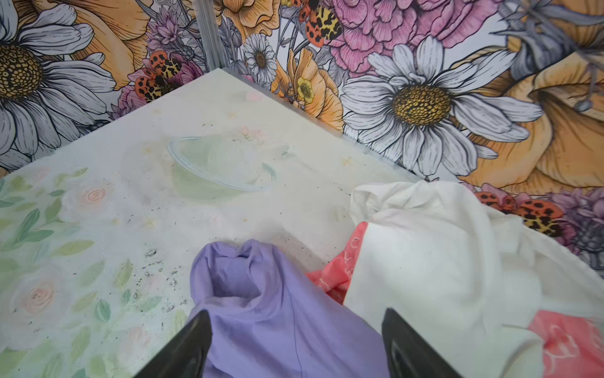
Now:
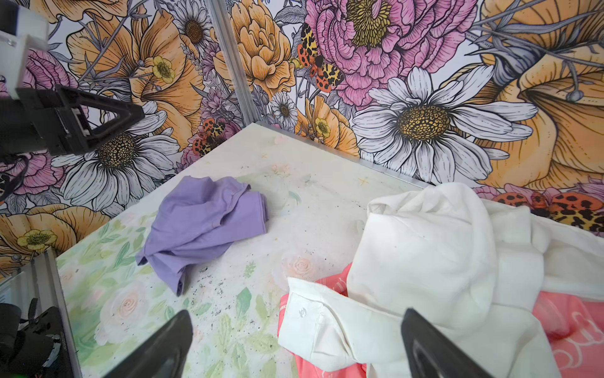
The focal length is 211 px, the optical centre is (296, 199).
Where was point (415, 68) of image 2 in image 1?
[429, 37]
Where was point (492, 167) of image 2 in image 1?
[477, 165]
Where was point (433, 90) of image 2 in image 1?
[442, 69]
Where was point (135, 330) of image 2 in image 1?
[51, 331]
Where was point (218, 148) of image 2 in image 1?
[171, 94]
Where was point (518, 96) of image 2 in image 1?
[528, 95]
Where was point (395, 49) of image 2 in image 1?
[412, 7]
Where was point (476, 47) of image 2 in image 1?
[505, 26]
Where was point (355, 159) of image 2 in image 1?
[337, 134]
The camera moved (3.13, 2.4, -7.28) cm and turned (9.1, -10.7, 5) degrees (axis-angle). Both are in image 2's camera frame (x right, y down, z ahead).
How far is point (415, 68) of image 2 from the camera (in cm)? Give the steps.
Match in image 1: (429, 37)
Lens distortion: small, but non-square pixels can throw off triangulation
Estimated depth ≈ 41.1 cm
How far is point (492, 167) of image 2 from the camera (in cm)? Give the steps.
Match in image 1: (477, 165)
Lens distortion: small
Corrected for the turn = (477, 165) rotated by (-9.1, 10.7, -5) degrees = (551, 175)
Disparity in x = 551 - 492 = 59 px
Pixels from centre = 551 - 296 = 255 px
Depth = (focal length * move right - pixels from centre * move ahead) / disparity = (211 * 3.13 - 255 * (-7.28)) / 59 = (660.43 - (-1856.4)) / 59 = 2516.83 / 59 = 42.7 cm
